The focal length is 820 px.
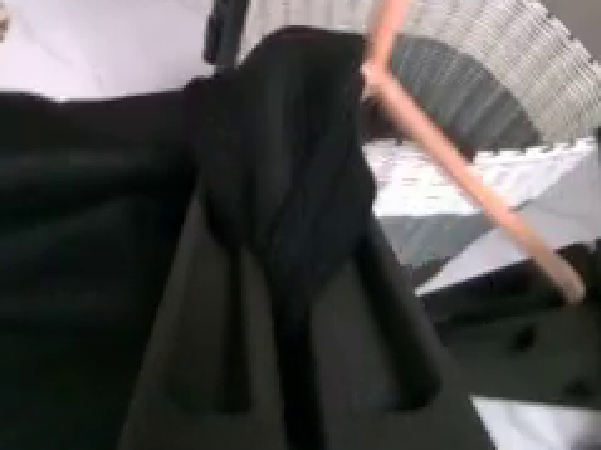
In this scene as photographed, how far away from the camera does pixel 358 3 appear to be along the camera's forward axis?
1162 mm

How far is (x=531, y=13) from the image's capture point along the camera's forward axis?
44.62 inches

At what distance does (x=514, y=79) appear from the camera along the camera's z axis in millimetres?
1216

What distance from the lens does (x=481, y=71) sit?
1.249 m

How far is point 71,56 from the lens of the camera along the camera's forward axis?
150.1 cm
